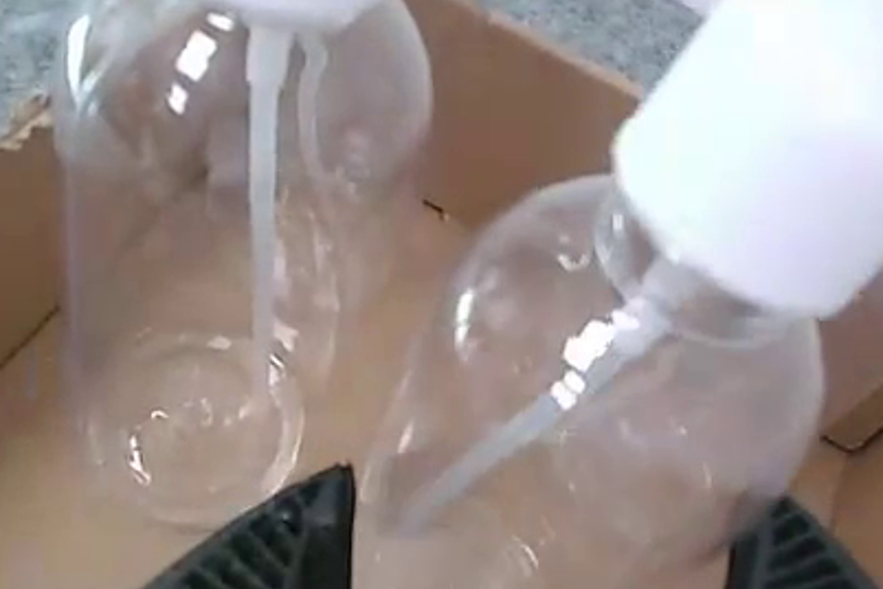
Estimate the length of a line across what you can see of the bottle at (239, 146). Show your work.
Real span ≈ 4.1 cm
Edges: (58, 146), (420, 146)
Span in the image = 420 − 58 = 362 px
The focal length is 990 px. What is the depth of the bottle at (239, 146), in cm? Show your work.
Distance from the camera = focal length × real span ÷ span in the image = 990 × 4.1 ÷ 362 = 11.2 cm
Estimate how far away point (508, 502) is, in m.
0.114
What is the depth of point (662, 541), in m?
0.107
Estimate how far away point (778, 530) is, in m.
0.109
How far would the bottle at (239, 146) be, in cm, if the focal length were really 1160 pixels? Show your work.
Distance from the camera = focal length × real span ÷ span in the image = 1160 × 4.1 ÷ 362 = 13.1 cm
